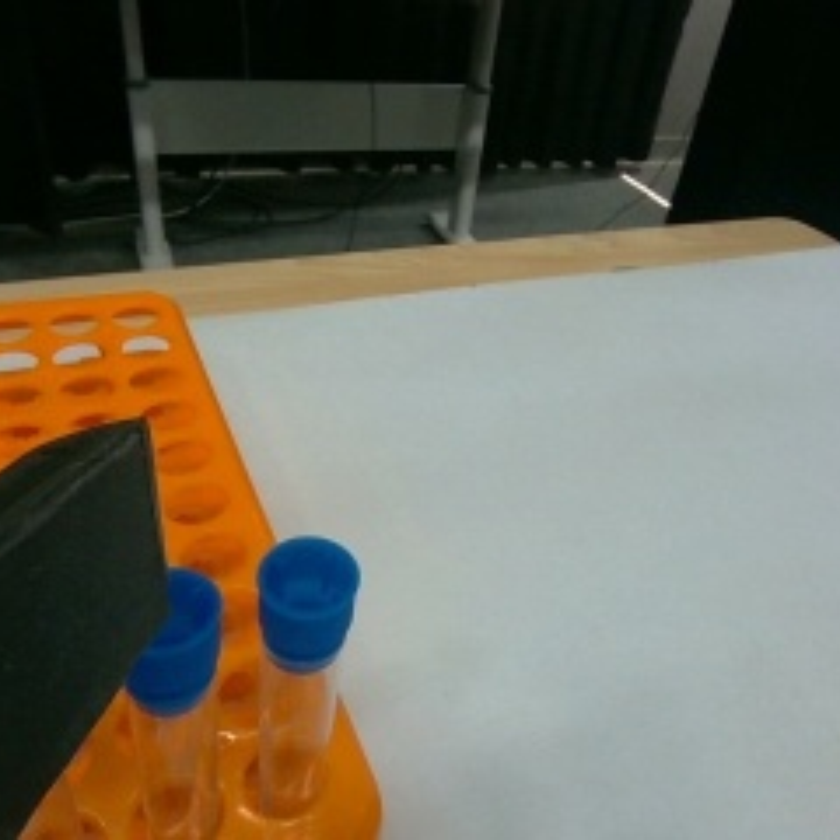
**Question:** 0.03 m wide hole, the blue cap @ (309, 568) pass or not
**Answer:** yes

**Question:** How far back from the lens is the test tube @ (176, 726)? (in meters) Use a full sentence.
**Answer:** The test tube @ (176, 726) sits 0.120 m from the camera.

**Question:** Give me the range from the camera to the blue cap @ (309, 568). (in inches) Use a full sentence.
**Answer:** From the viewpoint of this photo, the blue cap @ (309, 568) is 4.9 in away.

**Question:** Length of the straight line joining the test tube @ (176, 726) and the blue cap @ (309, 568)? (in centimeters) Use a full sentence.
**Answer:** The distance from the test tube @ (176, 726) to the blue cap @ (309, 568) is 3.2 cm.

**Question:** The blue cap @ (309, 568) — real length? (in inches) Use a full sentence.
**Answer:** A ruler laid along the blue cap @ (309, 568) would read about 0.9 in.

